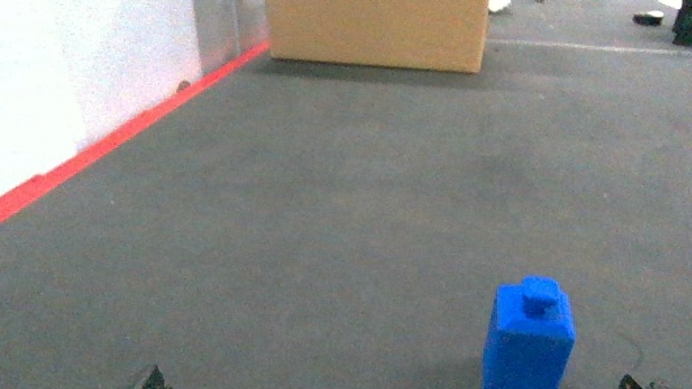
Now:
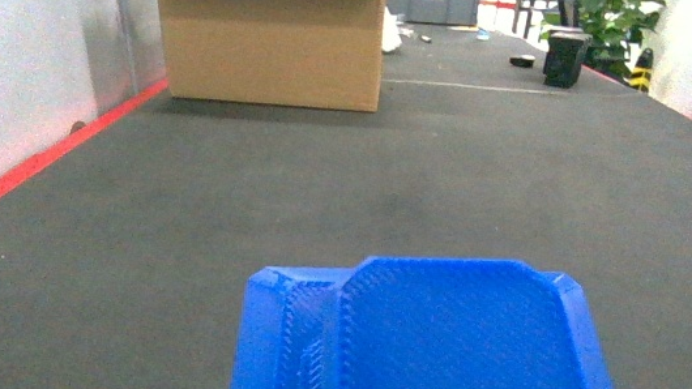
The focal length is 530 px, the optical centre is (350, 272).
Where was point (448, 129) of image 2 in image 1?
[557, 91]
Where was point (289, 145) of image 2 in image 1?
[385, 105]
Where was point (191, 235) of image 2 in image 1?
[284, 190]
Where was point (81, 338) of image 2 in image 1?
[177, 280]
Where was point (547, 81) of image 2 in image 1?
[677, 40]
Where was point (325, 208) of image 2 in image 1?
[420, 168]
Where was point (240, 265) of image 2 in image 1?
[331, 220]
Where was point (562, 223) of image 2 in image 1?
[682, 193]
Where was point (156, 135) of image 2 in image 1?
[255, 94]
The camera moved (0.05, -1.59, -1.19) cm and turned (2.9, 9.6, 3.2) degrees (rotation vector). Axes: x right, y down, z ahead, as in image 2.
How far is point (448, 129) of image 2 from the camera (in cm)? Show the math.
Same point in image 1: (557, 91)
Lens distortion: small
With the camera's turn undone = (557, 91) rotated by (-2.9, -9.6, -3.2) degrees = (449, 120)
Disparity in y = 120 - 129 = -9 px, too small to triangulate
Estimated depth ≈ 107.3 cm
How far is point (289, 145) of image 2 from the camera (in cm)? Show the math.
Same point in image 1: (385, 105)
Lens distortion: small
With the camera's turn undone = (385, 105) rotated by (-2.9, -9.6, -3.2) degrees = (288, 134)
Disparity in y = 134 - 145 = -11 px
Pixels from centre = 134 - 272 = -138 px
Depth = (focal length * move down - pixels from centre * move ahead) / disparity = (530 * (-1.59) - (-138) * (-1.19)) / (-11) = (-842.7 - 164.22) / (-11) = -1006.92 / (-11) = 91.5 cm
